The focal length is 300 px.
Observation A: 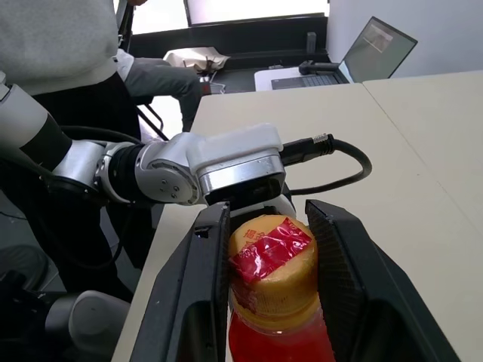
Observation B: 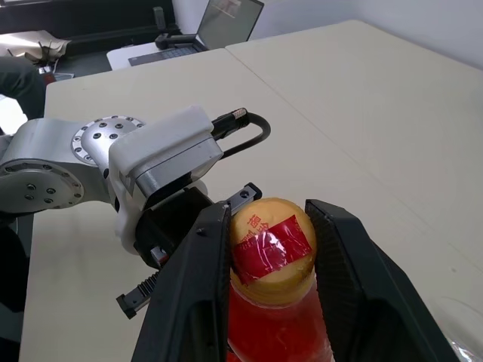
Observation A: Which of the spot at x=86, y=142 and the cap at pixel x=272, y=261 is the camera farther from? The spot at x=86, y=142
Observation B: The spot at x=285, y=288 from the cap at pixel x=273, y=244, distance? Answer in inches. About 0.5 inches
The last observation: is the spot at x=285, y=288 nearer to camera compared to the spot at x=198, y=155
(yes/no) Yes
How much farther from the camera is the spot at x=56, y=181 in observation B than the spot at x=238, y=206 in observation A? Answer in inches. 2.7 inches
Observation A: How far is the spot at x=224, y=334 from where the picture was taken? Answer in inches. About 2.6 inches
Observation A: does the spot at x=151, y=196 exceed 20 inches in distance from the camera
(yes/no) No
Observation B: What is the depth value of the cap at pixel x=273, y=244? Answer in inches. About 3.3 inches
